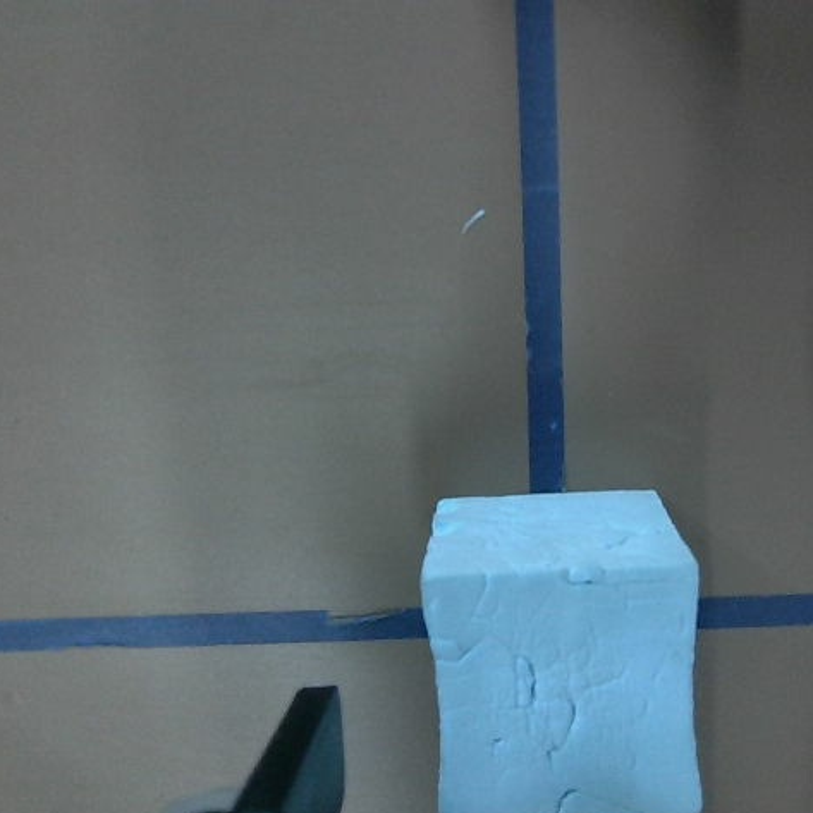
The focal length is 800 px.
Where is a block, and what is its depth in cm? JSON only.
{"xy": [559, 597], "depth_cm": 18.9}
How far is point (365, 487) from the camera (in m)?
0.23
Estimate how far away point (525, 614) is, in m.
0.19
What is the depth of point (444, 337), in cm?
22.5
